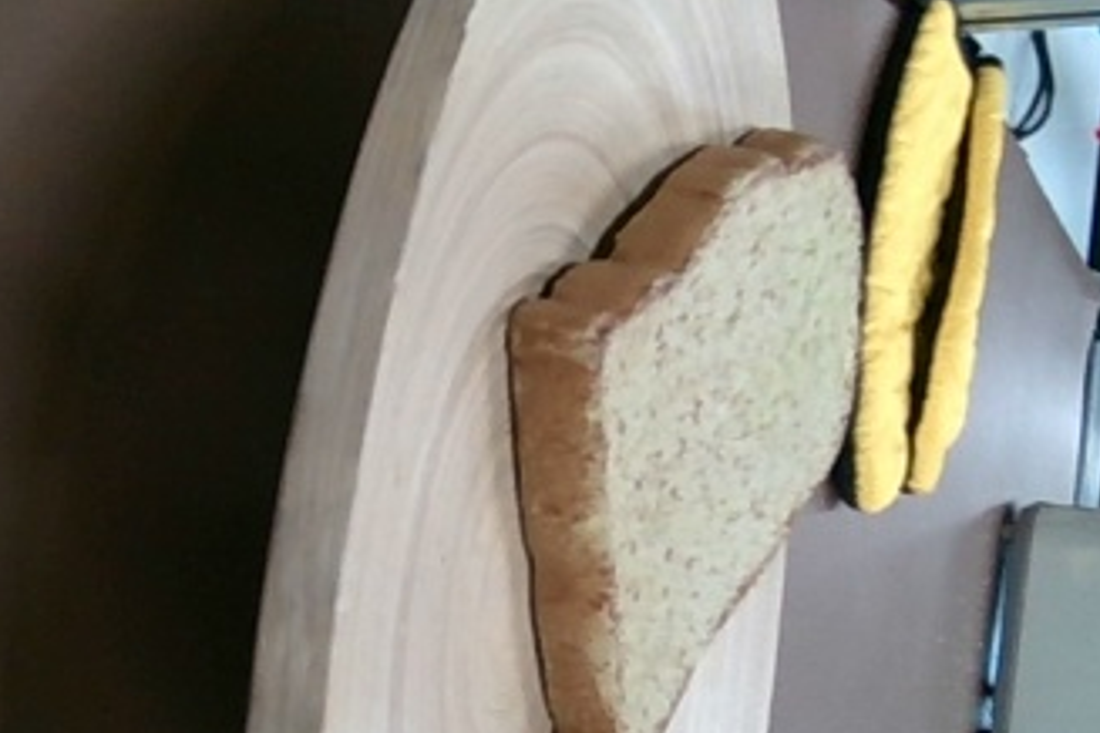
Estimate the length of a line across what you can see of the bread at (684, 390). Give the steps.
Physical span ≈ 11.7 cm
Opposite edges: (684, 156), (684, 690)
Span in pixels = 690 - 156 = 534 px
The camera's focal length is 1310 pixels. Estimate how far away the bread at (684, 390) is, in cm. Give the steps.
Distance = focal length * physical span / span in pixels = 1310 * 11.7 / 534 = 28.7 cm
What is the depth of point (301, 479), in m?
0.13
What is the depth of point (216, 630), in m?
0.23
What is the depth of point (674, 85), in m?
0.27
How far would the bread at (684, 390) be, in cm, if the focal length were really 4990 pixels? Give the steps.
Distance = focal length * physical span / span in pixels = 4990 * 11.7 / 534 = 109.3 cm
